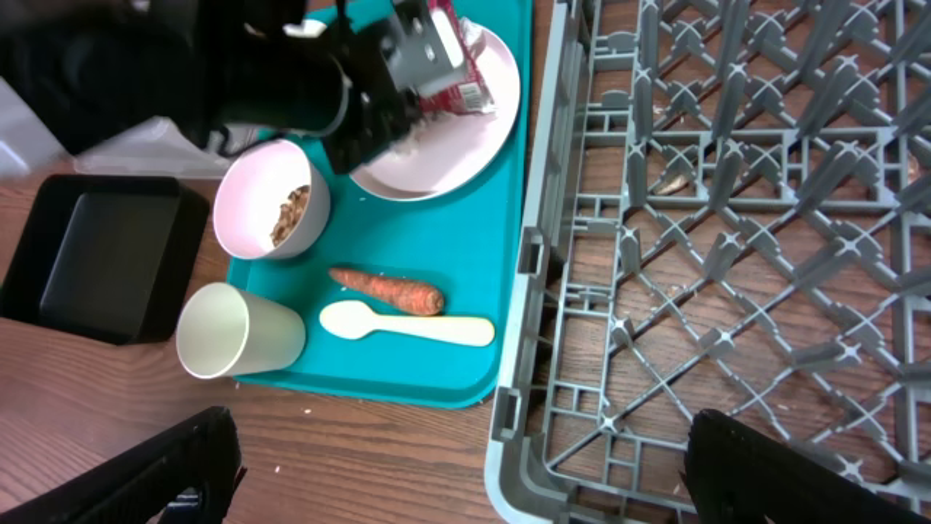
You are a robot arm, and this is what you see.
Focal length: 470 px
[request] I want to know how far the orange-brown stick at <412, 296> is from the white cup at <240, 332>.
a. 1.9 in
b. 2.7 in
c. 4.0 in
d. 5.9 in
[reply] d.
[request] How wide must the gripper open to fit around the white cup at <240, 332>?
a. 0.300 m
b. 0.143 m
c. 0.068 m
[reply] c.
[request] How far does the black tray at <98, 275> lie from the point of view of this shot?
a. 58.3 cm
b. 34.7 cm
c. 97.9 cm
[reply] a.
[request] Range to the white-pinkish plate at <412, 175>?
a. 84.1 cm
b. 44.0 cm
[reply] b.
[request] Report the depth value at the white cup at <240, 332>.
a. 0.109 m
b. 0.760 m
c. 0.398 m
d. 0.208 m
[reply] c.
